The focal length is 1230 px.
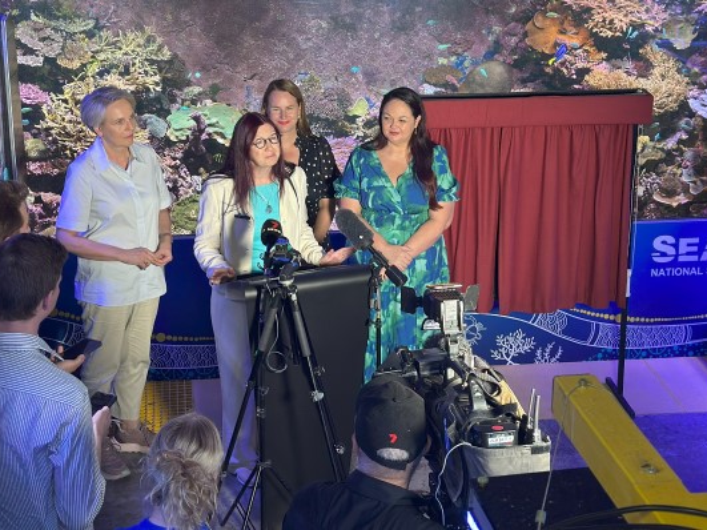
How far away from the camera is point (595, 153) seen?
621 cm

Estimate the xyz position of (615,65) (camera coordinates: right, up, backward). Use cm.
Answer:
(137, 104, -638)

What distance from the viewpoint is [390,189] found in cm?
520

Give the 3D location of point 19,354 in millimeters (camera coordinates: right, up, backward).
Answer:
(-803, -216, -2969)

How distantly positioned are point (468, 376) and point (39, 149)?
4.03 metres

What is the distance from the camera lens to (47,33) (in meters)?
5.97

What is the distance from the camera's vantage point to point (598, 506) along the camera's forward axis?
5.83 ft

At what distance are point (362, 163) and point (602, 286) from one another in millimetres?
1805

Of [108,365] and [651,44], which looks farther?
[651,44]

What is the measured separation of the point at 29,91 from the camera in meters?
6.03

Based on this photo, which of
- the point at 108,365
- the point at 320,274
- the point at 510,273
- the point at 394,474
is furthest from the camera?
the point at 510,273

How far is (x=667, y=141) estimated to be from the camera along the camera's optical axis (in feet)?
21.4

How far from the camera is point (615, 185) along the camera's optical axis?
6.28 metres

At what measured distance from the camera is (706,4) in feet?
20.8

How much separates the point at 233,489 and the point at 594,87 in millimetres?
2869

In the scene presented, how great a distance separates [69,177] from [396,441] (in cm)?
278

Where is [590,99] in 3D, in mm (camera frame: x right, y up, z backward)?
(1170, 819, -6027)

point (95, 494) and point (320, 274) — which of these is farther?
point (320, 274)

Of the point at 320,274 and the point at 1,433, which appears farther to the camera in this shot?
the point at 320,274

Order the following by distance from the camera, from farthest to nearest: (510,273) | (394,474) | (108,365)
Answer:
(510,273) > (108,365) > (394,474)

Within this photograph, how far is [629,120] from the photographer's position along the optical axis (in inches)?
238

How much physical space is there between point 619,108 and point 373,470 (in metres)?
3.79

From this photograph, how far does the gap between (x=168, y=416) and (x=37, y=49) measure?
6.31 feet
